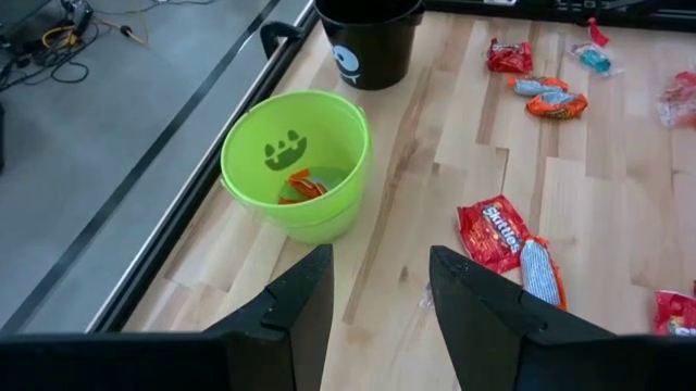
If I exchange the positions of the green cup at [302, 130] and the red wrapper at [494, 229], which way does the red wrapper at [494, 229] travel in this photo, right or left? -> left
If you reflected this image in a mirror held along its bottom edge, would the reflection show the green cup at [302, 130] to the left or right of the red wrapper at [494, 229]? -> left
To measure how far the red candy packet at [675, 316] is from the gripper, holding the tape's zero end at the gripper, which way would the tape run as seen from the camera, right or left? -> right
If the gripper moved a little to the right in this view, would it get closer to the red candy packet at [675, 316]? -> yes
